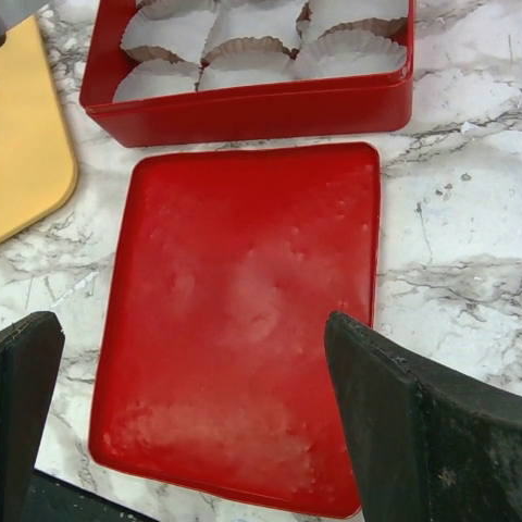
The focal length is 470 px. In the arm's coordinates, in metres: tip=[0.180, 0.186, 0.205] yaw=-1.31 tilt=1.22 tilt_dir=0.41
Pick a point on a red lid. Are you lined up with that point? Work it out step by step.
Red lid: at (244, 326)
Where the gripper would land if it went straight down: (312, 373)
Error right in the image ≈ -0.047 m
Error up in the image ≈ 0.035 m
Image right, in the arm's axes = (cos(yaw), sin(yaw)) = (cos(-1.31), sin(-1.31)) = (0.258, -0.966)
Image up, in the arm's axes = (-sin(yaw), cos(yaw)) = (0.966, 0.258)
Move = error right × image right + error up × image up = -0.047 × (0.258, -0.966) + 0.035 × (0.966, 0.258) = (0.022, 0.054) m
Goal = tip + move = (0.180, 0.186) + (0.022, 0.054) = (0.202, 0.240) m
Distance to move = √(0.022² + 0.054²) = 0.058 m
Lined up (within 0.02 m)? 0.058 ≥ 0.02, so no
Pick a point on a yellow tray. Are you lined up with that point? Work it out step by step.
Yellow tray: at (28, 163)
Where the gripper would land if it went straight down: (312, 373)
Error right in the image ≈ -0.261 m
Error up in the image ≈ 0.212 m
Image right, in the arm's axes = (cos(yaw), sin(yaw)) = (cos(-1.31), sin(-1.31)) = (0.258, -0.966)
Image up, in the arm's axes = (-sin(yaw), cos(yaw)) = (0.966, 0.258)
Move = error right × image right + error up × image up = -0.261 × (0.258, -0.966) + 0.212 × (0.966, 0.258) = (0.137, 0.307) m
Goal = tip + move = (0.180, 0.186) + (0.137, 0.307) = (0.317, 0.493) m
Distance to move = √(0.137² + 0.307²) = 0.336 m
Lined up (within 0.02 m)? 0.336 ≥ 0.02, so no
